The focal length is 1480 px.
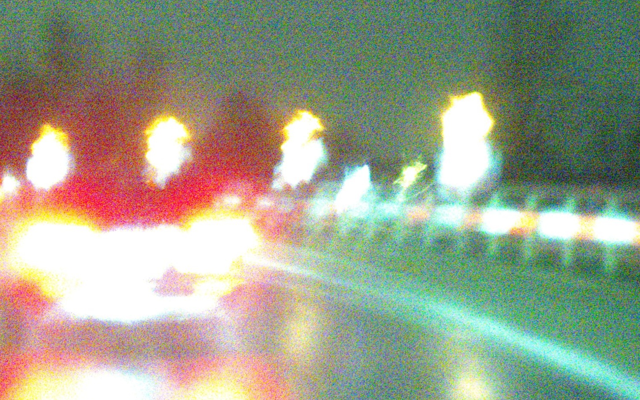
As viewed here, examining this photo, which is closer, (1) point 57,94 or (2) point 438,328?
(2) point 438,328

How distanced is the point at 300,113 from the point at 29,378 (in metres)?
21.2

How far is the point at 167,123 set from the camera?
3919 cm

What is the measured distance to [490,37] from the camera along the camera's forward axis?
24382mm

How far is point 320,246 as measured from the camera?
105 feet

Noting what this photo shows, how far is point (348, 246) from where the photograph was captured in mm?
31893

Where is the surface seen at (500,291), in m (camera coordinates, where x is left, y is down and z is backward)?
(-2.56, 1.28, -20.91)

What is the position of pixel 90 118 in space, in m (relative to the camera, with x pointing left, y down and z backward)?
(7.15, -2.53, -46.14)

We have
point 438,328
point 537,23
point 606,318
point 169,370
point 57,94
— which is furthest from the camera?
point 57,94

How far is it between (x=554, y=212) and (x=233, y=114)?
753 inches

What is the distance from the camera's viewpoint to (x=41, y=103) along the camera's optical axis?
45720 millimetres

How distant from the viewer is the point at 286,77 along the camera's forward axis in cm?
3189

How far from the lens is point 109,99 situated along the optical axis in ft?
151

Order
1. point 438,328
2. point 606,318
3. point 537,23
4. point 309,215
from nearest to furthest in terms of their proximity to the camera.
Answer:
point 438,328, point 606,318, point 537,23, point 309,215

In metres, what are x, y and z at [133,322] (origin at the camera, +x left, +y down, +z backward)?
(1.37, 0.89, -10.90)

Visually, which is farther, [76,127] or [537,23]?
[76,127]

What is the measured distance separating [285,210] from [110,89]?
8975 mm

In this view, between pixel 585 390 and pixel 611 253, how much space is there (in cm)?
806

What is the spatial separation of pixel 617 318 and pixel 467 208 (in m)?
7.93

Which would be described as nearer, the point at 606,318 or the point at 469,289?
the point at 606,318

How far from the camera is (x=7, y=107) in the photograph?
4553cm

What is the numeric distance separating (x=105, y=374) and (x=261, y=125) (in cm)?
2847

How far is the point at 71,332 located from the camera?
10.8m
